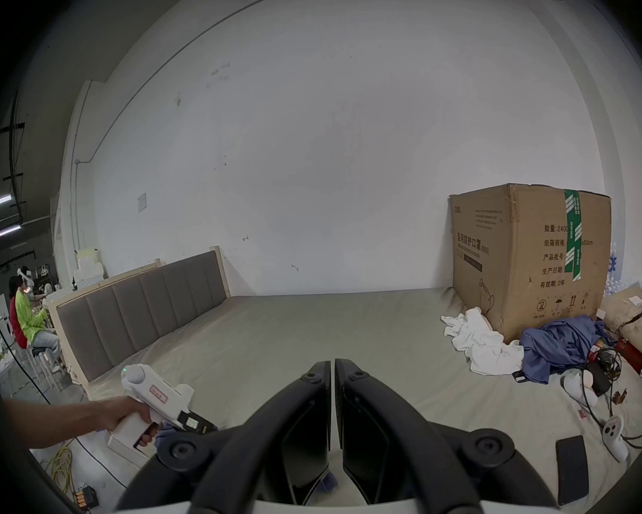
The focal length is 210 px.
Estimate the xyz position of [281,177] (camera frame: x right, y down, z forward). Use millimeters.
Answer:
(-240, -476, 1215)

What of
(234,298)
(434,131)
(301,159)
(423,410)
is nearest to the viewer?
(423,410)

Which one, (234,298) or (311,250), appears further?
(234,298)

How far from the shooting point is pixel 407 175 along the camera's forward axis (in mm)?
1005

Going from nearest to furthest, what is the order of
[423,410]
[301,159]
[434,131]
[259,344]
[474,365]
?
[423,410] → [474,365] → [259,344] → [434,131] → [301,159]

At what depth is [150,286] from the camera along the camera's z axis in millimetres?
886

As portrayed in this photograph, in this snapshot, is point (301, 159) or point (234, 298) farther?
point (234, 298)

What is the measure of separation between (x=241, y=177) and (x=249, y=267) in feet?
2.009

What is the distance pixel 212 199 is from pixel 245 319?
3.029 ft

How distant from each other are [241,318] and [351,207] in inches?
32.93

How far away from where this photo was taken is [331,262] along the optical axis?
4.031ft

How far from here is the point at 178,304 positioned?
1.044 m

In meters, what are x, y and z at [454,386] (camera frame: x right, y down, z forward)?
(0.330, 0.322, 0.393)

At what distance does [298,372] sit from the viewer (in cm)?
57.6

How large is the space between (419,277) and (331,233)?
55.5 centimetres

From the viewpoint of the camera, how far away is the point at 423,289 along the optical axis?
41.12 inches

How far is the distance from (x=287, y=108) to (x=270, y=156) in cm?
33.0

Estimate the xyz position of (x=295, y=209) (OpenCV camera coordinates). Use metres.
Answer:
(-0.150, -0.279, 1.228)

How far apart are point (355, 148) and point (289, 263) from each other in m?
0.778

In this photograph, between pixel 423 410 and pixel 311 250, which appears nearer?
pixel 423 410

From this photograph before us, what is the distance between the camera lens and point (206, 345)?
0.787 metres

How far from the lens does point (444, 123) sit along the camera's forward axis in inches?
34.40

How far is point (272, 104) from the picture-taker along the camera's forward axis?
113.3cm
